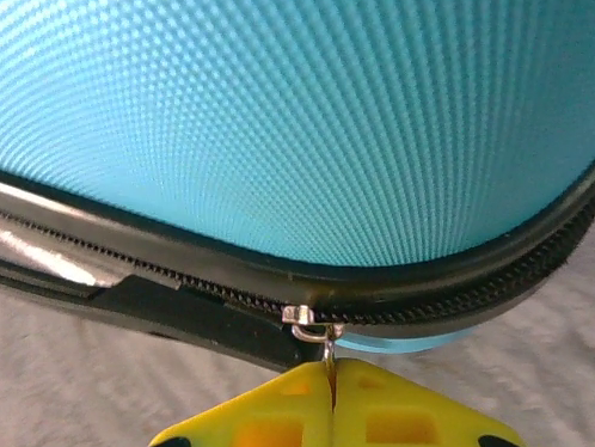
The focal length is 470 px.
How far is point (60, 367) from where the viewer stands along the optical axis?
20.0 cm

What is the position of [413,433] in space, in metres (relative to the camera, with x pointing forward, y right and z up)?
(0.072, 0.018, -0.033)

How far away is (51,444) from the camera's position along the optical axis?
187mm

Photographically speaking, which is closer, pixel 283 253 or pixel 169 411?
pixel 283 253

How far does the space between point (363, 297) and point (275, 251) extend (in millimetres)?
17

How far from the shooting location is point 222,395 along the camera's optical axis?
18.4 centimetres

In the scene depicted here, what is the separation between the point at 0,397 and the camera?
199 millimetres

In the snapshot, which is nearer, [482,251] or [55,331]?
[482,251]

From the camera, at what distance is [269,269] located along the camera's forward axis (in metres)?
0.077

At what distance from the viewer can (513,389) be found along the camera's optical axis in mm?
166

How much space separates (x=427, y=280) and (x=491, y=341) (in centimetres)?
11.7

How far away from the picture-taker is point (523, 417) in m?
0.161

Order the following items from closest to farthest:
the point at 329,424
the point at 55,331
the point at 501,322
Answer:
1. the point at 329,424
2. the point at 501,322
3. the point at 55,331

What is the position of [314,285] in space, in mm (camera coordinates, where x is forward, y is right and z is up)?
(77, 3, -10)

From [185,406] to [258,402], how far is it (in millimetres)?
122

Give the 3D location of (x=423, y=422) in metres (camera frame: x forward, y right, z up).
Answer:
(0.070, 0.019, -0.030)

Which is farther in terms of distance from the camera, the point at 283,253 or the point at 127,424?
the point at 127,424

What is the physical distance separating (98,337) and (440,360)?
14.1 cm

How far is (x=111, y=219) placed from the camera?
7.6 centimetres

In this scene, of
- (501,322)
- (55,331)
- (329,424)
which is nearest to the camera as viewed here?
(329,424)

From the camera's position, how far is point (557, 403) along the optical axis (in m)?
0.161
